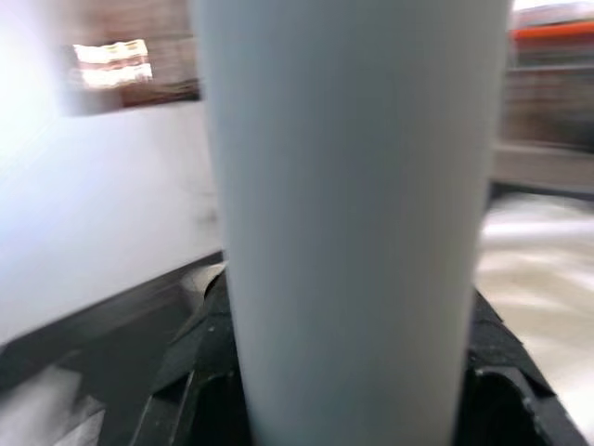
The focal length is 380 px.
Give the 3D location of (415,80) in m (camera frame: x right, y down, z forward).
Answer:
(0.015, -0.017, 0.047)

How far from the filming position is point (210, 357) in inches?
2.35

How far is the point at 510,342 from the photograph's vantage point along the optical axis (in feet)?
0.216

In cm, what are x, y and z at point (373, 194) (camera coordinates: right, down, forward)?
(1.0, -0.3, 5.0)

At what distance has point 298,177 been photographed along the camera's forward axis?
51mm

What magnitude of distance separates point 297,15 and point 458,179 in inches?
1.19

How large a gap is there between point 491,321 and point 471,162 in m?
0.034

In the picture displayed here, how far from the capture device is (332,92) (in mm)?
46

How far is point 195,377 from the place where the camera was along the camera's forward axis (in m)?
0.057

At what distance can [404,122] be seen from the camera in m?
0.048

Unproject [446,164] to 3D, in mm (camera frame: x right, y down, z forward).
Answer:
(20, -7, 51)

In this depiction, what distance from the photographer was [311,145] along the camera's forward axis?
4.9 centimetres

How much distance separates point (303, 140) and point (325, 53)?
0.011 metres

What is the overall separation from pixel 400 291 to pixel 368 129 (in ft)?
0.079

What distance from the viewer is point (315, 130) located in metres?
0.048

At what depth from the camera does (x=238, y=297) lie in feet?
0.189

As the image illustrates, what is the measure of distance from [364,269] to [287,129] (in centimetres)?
2.2
